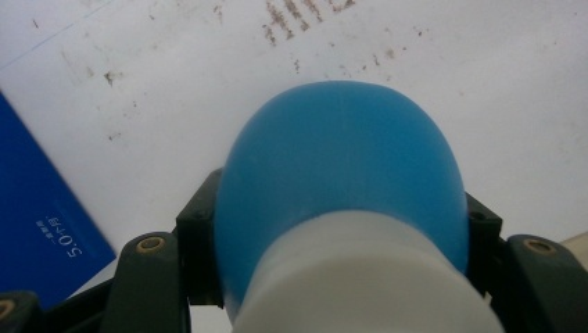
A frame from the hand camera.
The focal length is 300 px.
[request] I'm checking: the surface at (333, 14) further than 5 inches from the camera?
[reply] Yep.
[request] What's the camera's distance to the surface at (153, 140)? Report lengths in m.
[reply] ~0.217 meters.
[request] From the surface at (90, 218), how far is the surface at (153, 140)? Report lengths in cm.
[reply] ~8.0 centimeters.
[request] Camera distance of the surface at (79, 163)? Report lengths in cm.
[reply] ~22.1 centimeters.
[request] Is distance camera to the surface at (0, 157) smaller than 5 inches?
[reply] Nope.
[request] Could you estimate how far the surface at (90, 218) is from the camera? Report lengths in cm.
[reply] ~22.9 centimeters.
